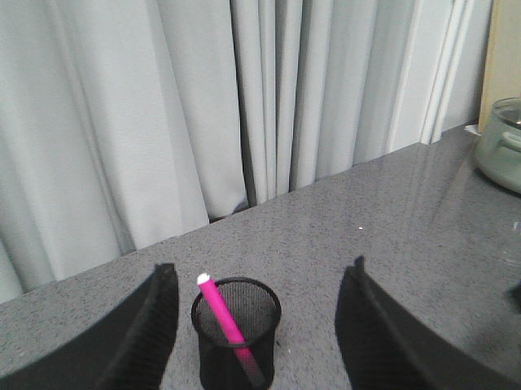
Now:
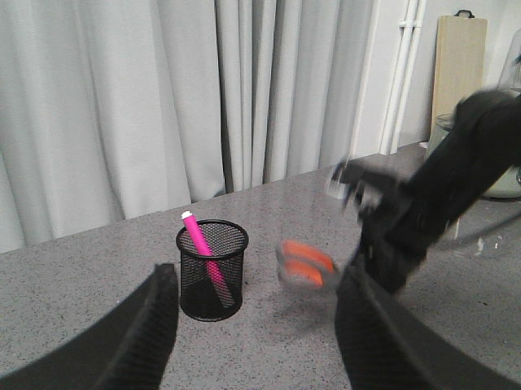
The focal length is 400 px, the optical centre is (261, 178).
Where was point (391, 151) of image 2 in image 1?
[434, 139]
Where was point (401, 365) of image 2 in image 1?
on the gripper
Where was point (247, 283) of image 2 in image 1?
[278, 343]
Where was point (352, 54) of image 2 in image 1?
[394, 32]
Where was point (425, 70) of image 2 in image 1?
[476, 42]
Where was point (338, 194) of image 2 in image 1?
moved
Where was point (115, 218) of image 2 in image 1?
[123, 249]
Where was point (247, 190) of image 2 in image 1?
[271, 202]
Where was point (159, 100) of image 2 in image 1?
[165, 116]
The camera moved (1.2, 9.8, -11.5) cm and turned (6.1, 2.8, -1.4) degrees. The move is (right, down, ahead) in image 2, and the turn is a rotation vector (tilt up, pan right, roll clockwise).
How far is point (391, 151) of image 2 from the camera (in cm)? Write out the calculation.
Same point in image 1: (434, 139)
Lens distortion: small
Corrected for the turn = (434, 139) rotated by (-6.1, -2.8, 1.4) degrees = (411, 186)
Parallax in y = 186 − 151 = 35 px
Pixels from centre = 186 − 178 = 8 px
Depth = (focal length × move down − pixels from centre × move ahead) ÷ parallax = (400 × 9.8 − 8 × (-11.5)) ÷ 35 = (3920 − (-92)) ÷ 35 = 4012 ÷ 35 = 114.6 cm
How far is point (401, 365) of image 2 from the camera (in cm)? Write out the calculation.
Same point in image 1: it moves with the camera, so can't triangulate
Depth ≈ 7.0 cm
